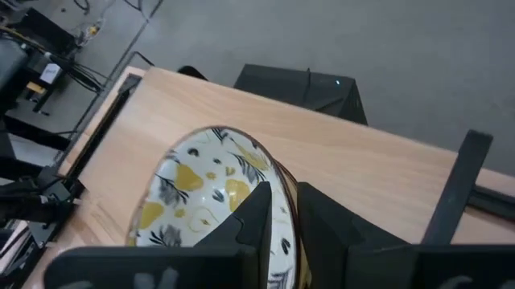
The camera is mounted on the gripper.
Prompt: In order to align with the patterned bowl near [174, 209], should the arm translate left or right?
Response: Left.

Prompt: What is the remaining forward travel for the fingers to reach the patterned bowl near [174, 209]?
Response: About 5.3 cm.

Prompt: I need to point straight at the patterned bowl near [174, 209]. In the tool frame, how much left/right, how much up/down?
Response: 6.7 cm to the left and 4.6 cm down.

